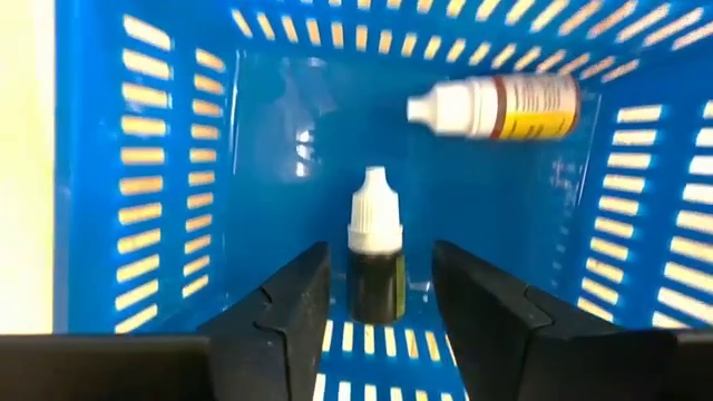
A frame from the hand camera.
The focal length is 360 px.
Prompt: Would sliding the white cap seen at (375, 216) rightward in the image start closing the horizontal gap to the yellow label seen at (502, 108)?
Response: yes

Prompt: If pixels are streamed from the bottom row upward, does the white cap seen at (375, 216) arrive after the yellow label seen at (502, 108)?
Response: no

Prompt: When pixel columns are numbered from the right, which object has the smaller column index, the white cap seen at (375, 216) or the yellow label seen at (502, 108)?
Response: the yellow label

